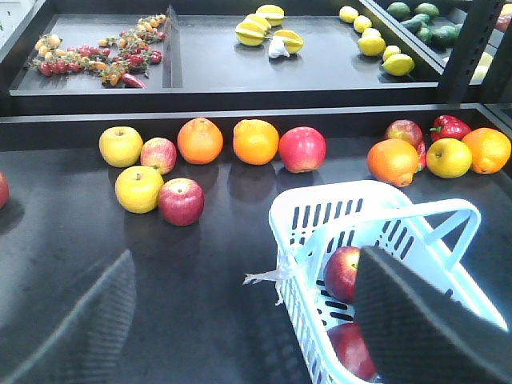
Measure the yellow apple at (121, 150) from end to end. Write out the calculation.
Real size ≈ 7.9 cm
Edge pixels: (121, 126), (121, 166)
Apparent size = 166 − 126 = 40 px
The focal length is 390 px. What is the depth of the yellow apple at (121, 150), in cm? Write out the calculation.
Distance from the camera = focal length × real size / apparent size = 390 × 7.9 / 40 = 77.0 cm
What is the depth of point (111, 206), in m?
0.705
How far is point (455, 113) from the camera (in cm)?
91.8
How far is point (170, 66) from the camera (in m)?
1.098
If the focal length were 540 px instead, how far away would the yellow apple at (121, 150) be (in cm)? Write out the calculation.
Distance from the camera = focal length × real size / apparent size = 540 × 7.9 / 40 = 106.7 cm
